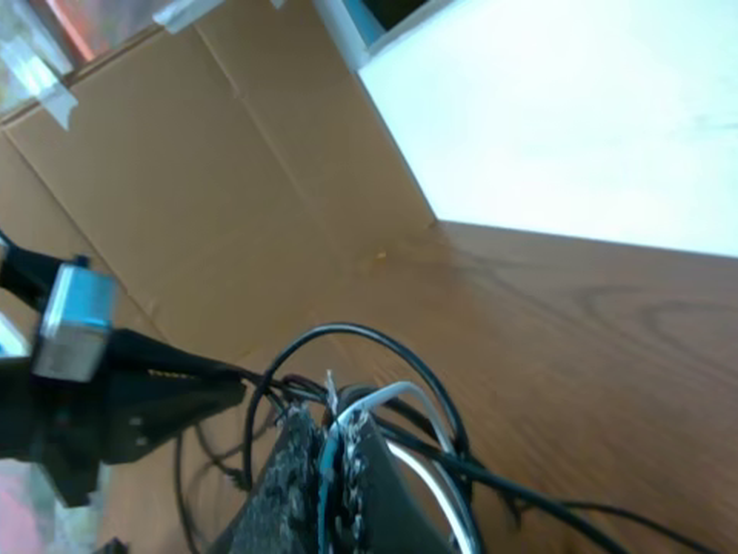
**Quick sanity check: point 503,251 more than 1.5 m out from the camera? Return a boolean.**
False

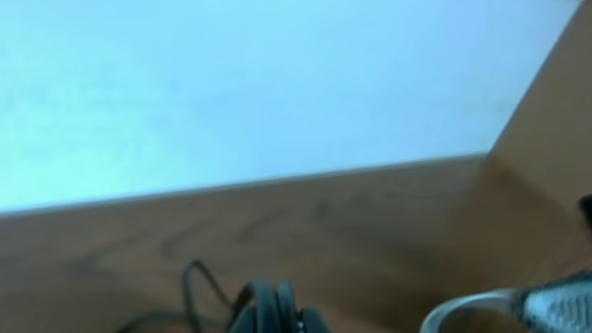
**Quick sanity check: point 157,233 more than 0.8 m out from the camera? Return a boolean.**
False

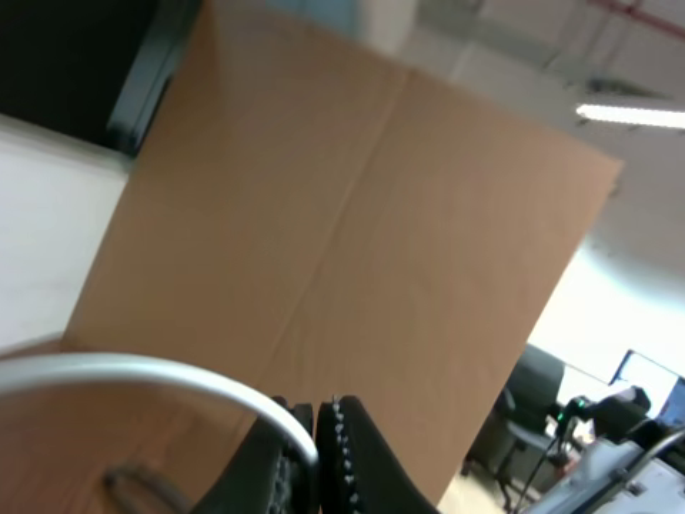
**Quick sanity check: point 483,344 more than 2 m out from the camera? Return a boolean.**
False

